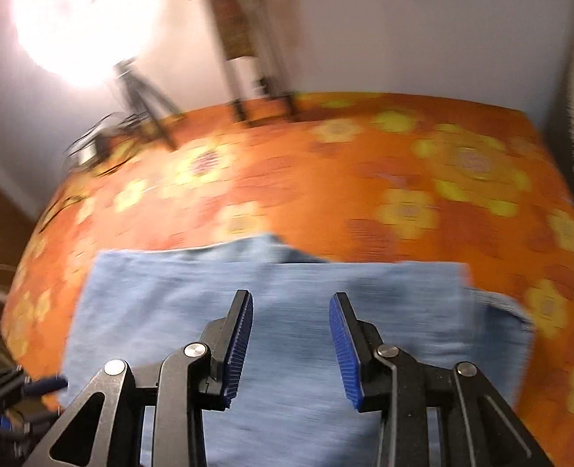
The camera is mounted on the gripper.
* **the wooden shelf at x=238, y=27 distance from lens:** 32.7 cm.
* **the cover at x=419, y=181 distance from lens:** 31.0 cm.
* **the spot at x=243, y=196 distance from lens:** 36.0 cm.
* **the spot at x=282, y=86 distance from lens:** 45.3 cm.
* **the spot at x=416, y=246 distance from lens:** 26.7 cm.
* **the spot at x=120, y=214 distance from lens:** 41.5 cm.
